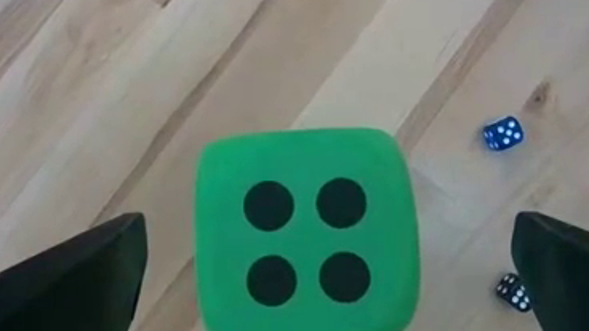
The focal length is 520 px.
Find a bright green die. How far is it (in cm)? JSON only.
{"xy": [306, 240], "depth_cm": 17.8}
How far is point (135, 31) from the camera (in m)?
0.262
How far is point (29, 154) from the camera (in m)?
0.258
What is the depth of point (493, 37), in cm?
26.4
